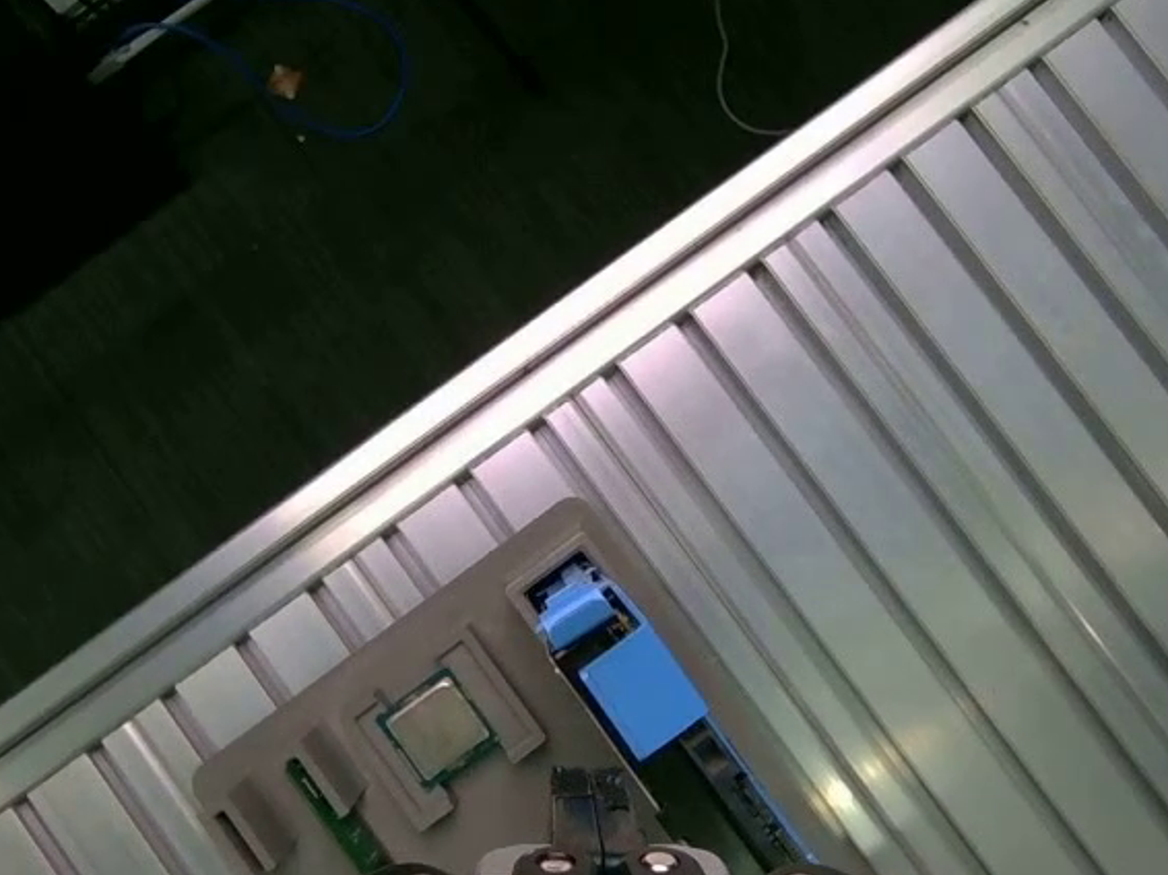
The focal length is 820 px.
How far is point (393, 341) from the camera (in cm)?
117.3
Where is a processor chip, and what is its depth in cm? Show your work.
Location: (436, 725)
Edge pixels: (411, 694), (466, 767)
Span in the image = √((466 - 411)² + (767 - 694)²) = 91 px
Actual span ≈ 3.7 cm
Depth = focal length · actual span / span in the image = 820 · 3.7 / 91 = 33.3 cm
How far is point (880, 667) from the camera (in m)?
0.35
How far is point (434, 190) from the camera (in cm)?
119.0
